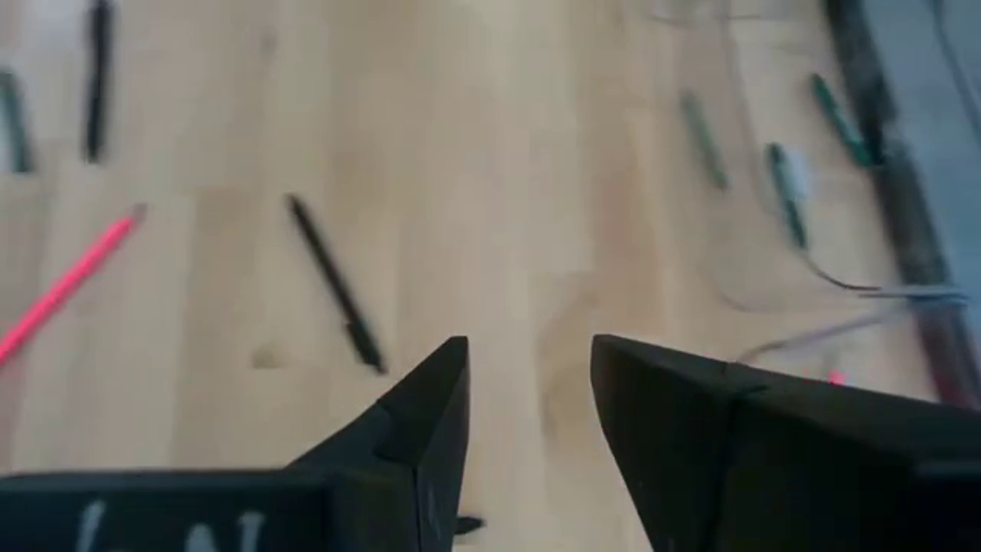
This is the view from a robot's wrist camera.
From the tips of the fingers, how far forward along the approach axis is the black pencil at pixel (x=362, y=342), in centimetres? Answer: 20.1 centimetres
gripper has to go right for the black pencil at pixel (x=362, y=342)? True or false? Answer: false
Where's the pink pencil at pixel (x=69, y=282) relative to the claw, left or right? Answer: left
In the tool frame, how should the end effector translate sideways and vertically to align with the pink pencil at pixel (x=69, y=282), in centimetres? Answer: left: 29.3 centimetres; down: 6.5 centimetres
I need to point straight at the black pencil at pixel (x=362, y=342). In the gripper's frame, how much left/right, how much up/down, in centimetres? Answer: left: 9.8 centimetres; down: 10.5 centimetres
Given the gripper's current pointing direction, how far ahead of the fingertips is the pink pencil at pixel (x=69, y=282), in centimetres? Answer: 20.9 centimetres
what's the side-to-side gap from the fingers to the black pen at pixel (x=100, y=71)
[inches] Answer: left: 12.1 inches
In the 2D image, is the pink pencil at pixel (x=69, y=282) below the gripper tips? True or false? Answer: false
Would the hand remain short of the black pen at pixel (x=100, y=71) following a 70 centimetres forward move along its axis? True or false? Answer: false
